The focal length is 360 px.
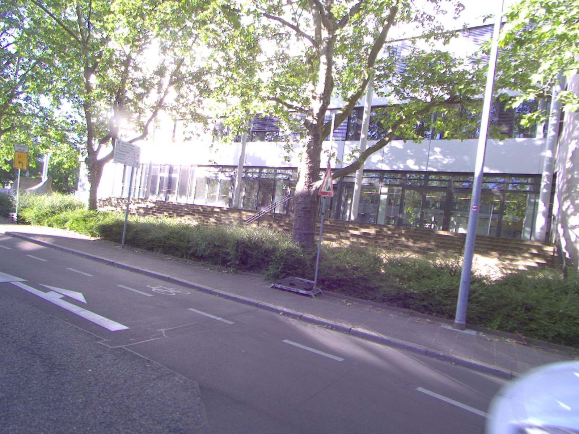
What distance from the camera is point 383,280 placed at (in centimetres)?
888

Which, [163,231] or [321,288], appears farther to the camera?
[163,231]

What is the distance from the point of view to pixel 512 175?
18358 mm

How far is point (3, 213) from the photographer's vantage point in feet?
56.2

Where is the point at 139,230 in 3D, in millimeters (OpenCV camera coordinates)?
(-5360, 481, 12471)

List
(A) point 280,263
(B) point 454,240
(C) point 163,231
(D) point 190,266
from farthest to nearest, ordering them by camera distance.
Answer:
(B) point 454,240 > (C) point 163,231 > (D) point 190,266 > (A) point 280,263

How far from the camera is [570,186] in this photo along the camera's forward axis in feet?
45.3

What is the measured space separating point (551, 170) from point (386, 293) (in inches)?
412

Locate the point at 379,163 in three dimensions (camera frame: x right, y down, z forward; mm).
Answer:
(5260, -3021, 21421)

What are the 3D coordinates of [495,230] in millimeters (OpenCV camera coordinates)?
(10382, 691, 18516)

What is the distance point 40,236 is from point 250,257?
336 inches

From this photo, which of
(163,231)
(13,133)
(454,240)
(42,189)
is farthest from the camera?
(13,133)

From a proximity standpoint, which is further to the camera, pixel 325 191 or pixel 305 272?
pixel 305 272

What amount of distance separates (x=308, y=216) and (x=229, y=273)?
2.72 metres

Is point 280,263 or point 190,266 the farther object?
point 190,266

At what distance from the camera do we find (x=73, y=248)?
1108cm

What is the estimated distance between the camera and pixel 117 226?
13.2 m

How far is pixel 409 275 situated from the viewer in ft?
27.9

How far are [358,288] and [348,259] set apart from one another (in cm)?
92

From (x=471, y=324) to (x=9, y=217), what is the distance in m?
20.3

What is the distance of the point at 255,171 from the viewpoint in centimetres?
3174

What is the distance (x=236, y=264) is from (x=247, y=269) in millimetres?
318

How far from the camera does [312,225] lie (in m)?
9.83
